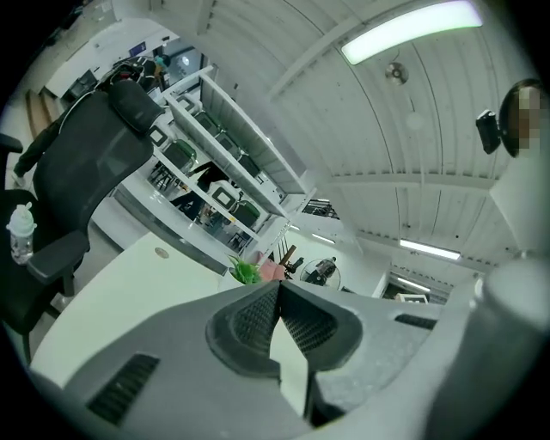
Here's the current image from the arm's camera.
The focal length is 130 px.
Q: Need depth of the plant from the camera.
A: 0.42 m.
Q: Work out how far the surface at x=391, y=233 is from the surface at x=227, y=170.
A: 3.62 m.
